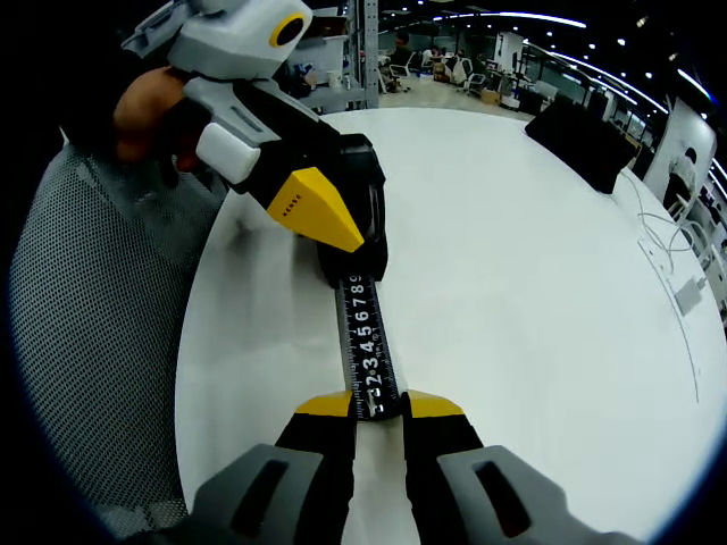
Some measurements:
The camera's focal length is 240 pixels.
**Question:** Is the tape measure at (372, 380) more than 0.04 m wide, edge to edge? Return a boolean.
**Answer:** False

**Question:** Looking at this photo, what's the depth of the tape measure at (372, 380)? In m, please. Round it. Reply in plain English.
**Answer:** 0.12 m from the camera.

